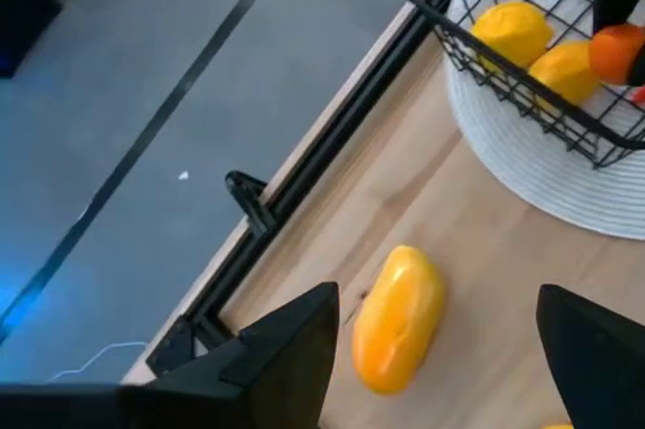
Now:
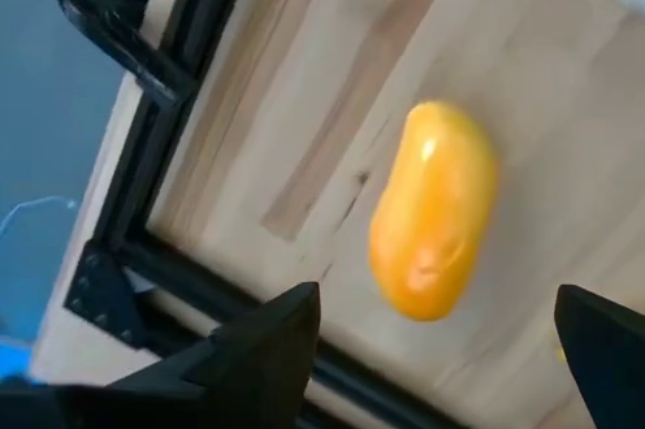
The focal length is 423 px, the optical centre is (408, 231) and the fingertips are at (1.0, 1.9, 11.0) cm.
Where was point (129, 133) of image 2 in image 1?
[231, 249]
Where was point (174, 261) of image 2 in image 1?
[228, 338]
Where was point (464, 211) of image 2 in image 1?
[415, 312]
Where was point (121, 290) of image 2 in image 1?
[187, 353]
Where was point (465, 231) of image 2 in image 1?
[415, 325]
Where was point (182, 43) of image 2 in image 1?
[278, 204]
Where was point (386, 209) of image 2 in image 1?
[367, 310]
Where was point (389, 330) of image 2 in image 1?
[360, 419]
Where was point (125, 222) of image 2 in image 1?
[208, 305]
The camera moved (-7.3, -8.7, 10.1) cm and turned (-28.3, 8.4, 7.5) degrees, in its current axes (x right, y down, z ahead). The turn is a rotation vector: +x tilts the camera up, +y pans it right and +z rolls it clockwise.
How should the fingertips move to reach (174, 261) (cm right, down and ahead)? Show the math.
In image 1: (228, 338)
Lens distortion: small
With the camera's turn undone = (228, 338) rotated by (28.3, -8.4, -7.5) degrees = (155, 154)
Disparity in y = 154 − 261 = -107 px
Pixels from centre = 154 − 231 = -77 px
Depth = (focal length × move down − pixels from centre × move ahead) ÷ disparity = (423 × (-8.7) − (-77) × 10.1) ÷ (-107) = (-3680.1 − (-777.7)) ÷ (-107) = -2902.4 ÷ (-107) = 27.1 cm
Right of the camera = (x − centre x) × depth ÷ focal length = (174 − 408) × 27.1 ÷ 423 = -15.0 cm
Down from the camera = (y − centre y) × depth ÷ focal length = (261 − 231) × 27.1 ÷ 423 = 1.9 cm
Offset = (right, down, depth) − fingertips = (-15.0, 1.9, 27.1) − (1.0, 1.9, 11.0) = (-16.0, 0.0, 16.1) cm
Between the fingers? no
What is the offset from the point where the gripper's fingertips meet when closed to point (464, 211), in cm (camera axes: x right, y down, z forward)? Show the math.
In image 1: (415, 312)
Lens distortion: small
With the camera's turn undone = (415, 312) rotated by (28.3, -8.4, -7.5) degrees = (347, 101)
Disparity in x = 347 − 464 = -117 px
Pixels from centre = 347 − 408 = -61 px
Depth = (focal length × move right − pixels from centre × move ahead) ÷ disparity = (423 × (-7.3) − (-61) × 10.1) ÷ (-117) = (-3087.9 − (-616.1)) ÷ (-117) = -2471.8 ÷ (-117) = 21.1 cm
Right of the camera = (x − centre x) × depth ÷ focal length = (464 − 408) × 21.1 ÷ 423 = 2.8 cm
Down from the camera = (y − centre y) × depth ÷ focal length = (211 − 231) × 21.1 ÷ 423 = -1.0 cm
Offset = (right, down, depth) − fingertips = (2.8, -1.0, 21.1) − (1.0, 1.9, 11.0) = (1.8, -2.9, 10.1) cm
Between the fingers? no
